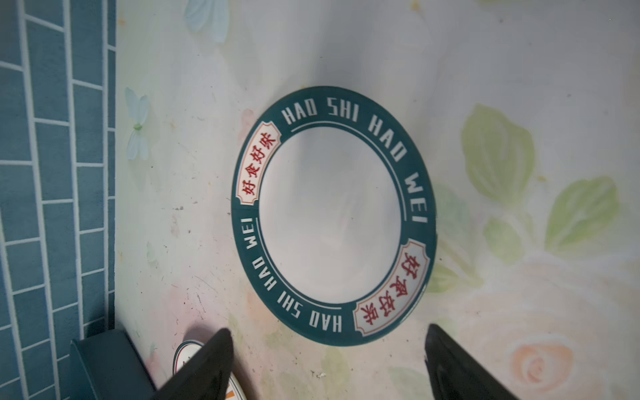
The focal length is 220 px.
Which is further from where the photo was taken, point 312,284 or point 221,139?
point 221,139

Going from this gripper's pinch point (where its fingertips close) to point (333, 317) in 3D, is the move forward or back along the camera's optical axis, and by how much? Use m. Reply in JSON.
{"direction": "forward", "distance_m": 0.088}

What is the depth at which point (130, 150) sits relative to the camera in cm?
37.4

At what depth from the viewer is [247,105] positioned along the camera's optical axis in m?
0.22

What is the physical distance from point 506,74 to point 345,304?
17.0 centimetres

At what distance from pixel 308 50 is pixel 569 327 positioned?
23.4cm

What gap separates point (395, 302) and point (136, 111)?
1.445 feet

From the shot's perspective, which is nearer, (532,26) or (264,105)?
(532,26)

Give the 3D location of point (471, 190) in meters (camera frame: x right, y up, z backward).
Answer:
(0.086, 0.010, -0.132)

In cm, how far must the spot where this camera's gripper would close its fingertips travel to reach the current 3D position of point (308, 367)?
15.3

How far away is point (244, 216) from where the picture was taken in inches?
8.77

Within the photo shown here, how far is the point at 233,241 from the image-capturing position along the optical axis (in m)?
0.26

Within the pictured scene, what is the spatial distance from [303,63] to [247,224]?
0.473 feet

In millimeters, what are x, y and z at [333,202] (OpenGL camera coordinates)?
(7, 5, -179)

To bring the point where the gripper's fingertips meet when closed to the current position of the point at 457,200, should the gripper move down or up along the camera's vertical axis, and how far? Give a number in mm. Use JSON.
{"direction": "up", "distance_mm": 56}

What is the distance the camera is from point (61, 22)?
32.7cm

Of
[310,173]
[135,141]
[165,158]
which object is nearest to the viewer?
[310,173]

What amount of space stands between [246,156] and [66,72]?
38.2cm

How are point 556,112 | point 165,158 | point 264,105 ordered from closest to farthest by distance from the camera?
point 556,112 < point 264,105 < point 165,158

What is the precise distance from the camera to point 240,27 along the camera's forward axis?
0.706 ft

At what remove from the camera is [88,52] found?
35.6 cm

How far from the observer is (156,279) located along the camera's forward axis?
37.5 cm

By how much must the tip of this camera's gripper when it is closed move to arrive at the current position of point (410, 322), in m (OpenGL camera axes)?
(0.062, -0.025, -0.067)

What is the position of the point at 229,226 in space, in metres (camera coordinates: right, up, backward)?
(-0.110, -0.019, -0.258)

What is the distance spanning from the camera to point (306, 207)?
0.19m

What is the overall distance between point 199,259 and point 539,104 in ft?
1.14

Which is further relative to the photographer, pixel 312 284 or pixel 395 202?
pixel 312 284
